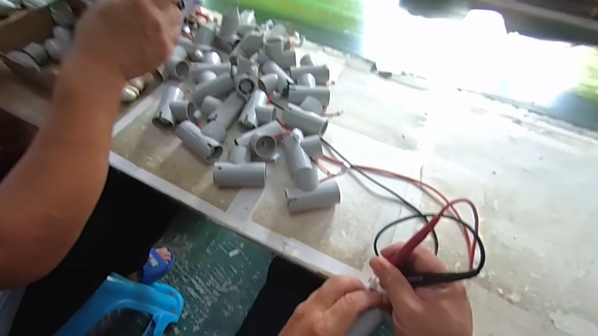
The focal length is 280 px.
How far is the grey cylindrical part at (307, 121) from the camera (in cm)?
46.8
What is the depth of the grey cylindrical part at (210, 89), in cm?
48.7
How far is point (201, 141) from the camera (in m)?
0.42
